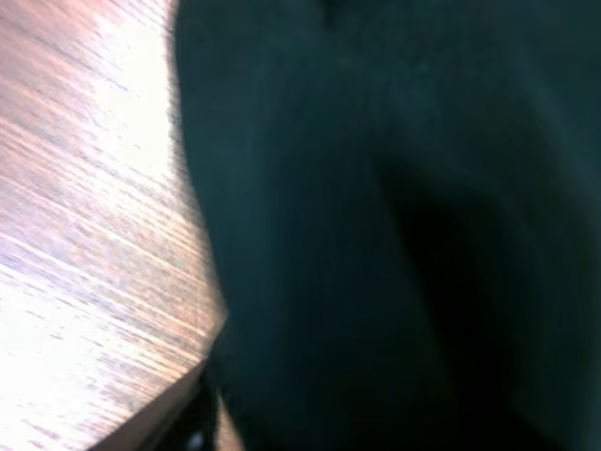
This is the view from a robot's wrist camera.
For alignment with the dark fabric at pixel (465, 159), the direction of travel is right.
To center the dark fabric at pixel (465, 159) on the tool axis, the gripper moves 5.0 cm right and 2.9 cm up.
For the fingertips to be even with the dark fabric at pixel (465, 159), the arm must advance 8.0 cm.
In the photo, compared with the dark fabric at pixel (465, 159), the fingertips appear lower.
